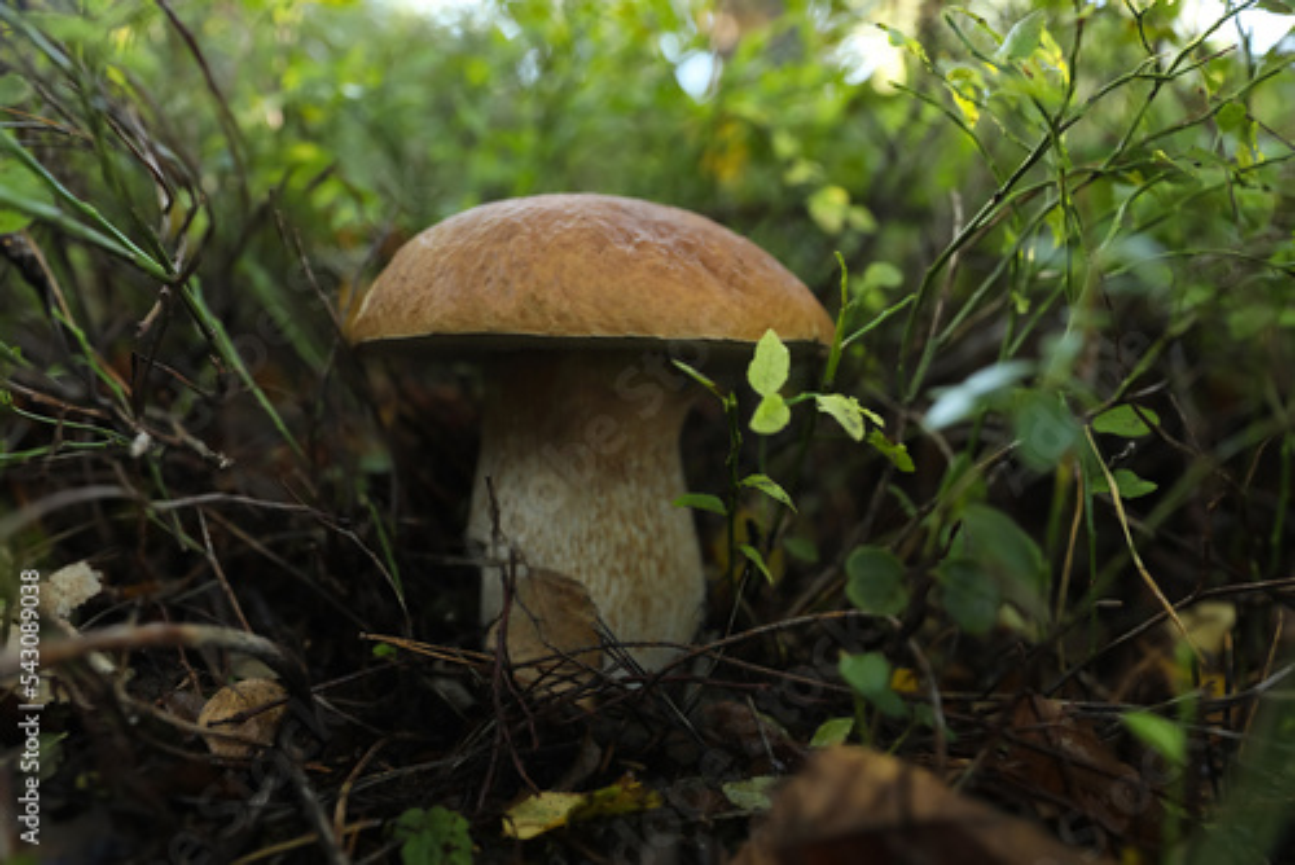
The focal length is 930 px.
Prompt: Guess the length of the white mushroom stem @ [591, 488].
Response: At full length, the white mushroom stem @ [591, 488] measures close to 3.8 inches.

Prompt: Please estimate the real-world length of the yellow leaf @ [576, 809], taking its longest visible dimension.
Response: The estimated length of the yellow leaf @ [576, 809] is 1.3 inches.

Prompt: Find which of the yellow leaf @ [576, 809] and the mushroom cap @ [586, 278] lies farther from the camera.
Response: Of the yellow leaf @ [576, 809] and the mushroom cap @ [586, 278], the one sitting further away is the mushroom cap.

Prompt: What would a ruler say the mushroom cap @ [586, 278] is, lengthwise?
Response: Lengthwise, the mushroom cap @ [586, 278] comes in at around 4.3 inches.

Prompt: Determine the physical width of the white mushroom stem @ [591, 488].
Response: To fit around the white mushroom stem @ [591, 488], the fingers should spread 2.6 inches.

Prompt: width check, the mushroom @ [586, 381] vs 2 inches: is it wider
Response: Yes.

